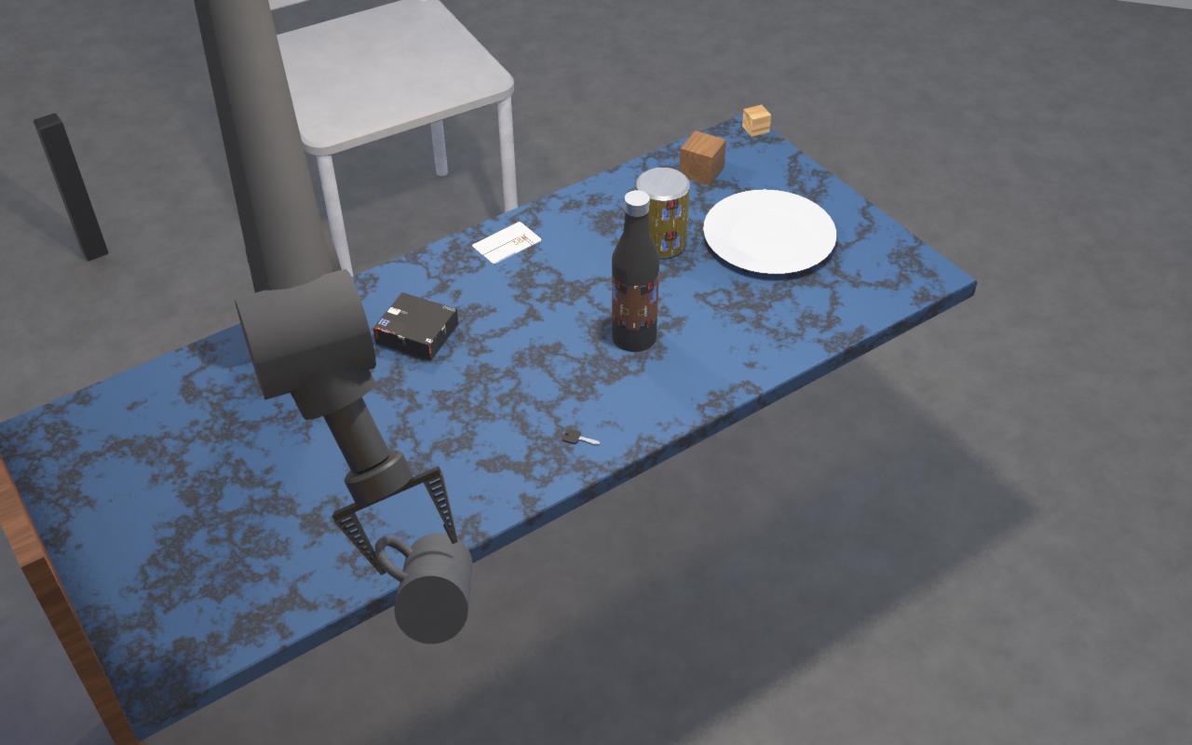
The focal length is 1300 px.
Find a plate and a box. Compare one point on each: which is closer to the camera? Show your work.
Plate: pixel (769, 231), depth ≈ 188.3 cm
Box: pixel (415, 326), depth ≈ 170.9 cm
Depths: 170.9 < 188.3
Closer: box
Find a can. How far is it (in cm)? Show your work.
Location: (667, 209)
Edges: (657, 168), (682, 250)
Span in the image = √((682 − 657)² + (250 − 168)²) = 86 px
Physical span ≈ 12.1 cm
Depth = focal length × physical span / span in the image = 1300 × 12.1 / 86 = 182.9 cm
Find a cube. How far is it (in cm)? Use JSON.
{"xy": [756, 120], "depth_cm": 203.7}
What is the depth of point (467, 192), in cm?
305.9
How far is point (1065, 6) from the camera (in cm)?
364.0
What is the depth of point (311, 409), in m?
1.180
